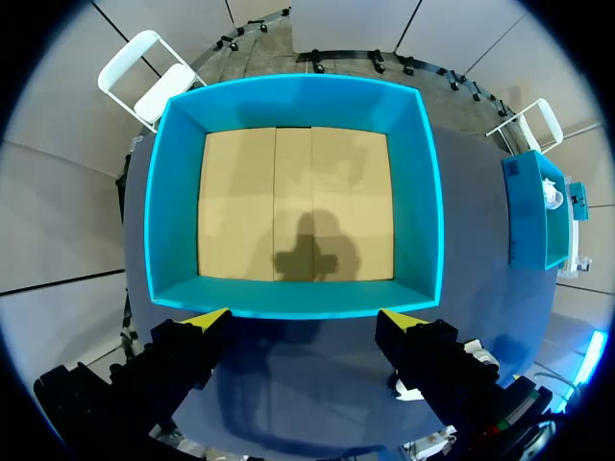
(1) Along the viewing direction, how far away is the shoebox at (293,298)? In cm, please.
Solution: about 25.6 centimeters
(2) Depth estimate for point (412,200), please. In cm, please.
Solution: about 26.8 centimeters
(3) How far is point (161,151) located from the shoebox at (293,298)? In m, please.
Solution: about 0.276 meters
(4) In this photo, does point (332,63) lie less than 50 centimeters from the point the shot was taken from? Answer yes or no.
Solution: no
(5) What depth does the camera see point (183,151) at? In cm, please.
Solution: about 27.0 centimeters
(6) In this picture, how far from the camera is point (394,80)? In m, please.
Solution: about 1.132 meters
